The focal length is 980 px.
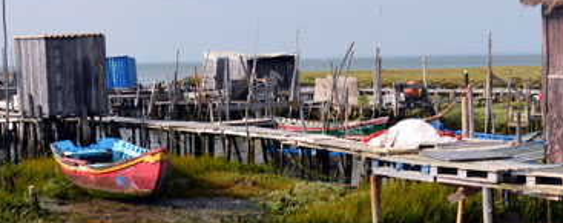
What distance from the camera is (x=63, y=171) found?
2530 cm

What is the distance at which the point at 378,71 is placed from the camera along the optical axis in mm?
31442

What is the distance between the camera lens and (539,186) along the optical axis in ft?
41.7

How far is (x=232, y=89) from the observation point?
45.6m

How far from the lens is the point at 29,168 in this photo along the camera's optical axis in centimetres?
2754

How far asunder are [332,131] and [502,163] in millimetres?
15114

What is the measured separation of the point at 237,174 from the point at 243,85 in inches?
829

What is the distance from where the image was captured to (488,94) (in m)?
25.1

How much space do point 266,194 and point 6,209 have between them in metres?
5.88

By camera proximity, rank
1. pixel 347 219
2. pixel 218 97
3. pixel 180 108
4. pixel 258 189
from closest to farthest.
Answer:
1. pixel 347 219
2. pixel 258 189
3. pixel 218 97
4. pixel 180 108

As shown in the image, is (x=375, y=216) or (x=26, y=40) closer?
(x=375, y=216)

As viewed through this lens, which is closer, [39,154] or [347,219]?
[347,219]

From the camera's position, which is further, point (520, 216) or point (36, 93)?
point (36, 93)

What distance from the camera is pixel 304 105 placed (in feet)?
148

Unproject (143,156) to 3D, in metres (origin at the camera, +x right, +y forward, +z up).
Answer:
(-3.20, 22.83, -1.03)

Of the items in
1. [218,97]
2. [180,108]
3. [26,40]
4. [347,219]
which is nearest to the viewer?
[347,219]

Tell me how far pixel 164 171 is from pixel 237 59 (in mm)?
29472

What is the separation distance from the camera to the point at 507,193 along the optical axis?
67.9 ft

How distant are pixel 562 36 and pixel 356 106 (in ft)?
93.0

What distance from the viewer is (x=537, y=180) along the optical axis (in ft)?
42.3

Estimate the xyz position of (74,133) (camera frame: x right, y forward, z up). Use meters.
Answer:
(-7.03, 33.47, -0.73)

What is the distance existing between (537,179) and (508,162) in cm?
106

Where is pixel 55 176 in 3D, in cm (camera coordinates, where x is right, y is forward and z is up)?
(-596, 2610, -170)
